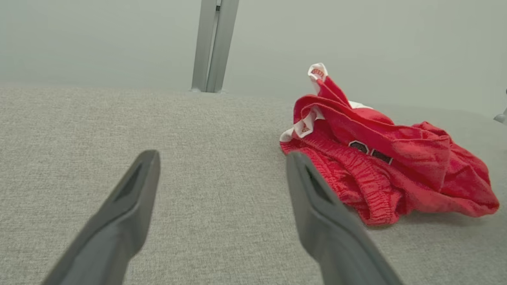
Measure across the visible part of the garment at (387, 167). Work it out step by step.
Physical span ≈ 17.6 cm
Edges: (294, 117), (476, 216)
Span in pixels = sqrt((476 - 294)^2 + (216 - 117)^2) = 207 px
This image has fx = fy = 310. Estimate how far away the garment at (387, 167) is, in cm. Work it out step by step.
Distance from the camera = focal length * physical span / span in pixels = 310 * 17.6 / 207 = 26.4 cm
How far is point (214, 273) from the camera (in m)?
0.201
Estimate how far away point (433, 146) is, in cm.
23.9
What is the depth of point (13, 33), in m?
0.619
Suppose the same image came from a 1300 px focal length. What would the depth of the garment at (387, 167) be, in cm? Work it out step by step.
Distance from the camera = focal length * physical span / span in pixels = 1300 * 17.6 / 207 = 110.5 cm
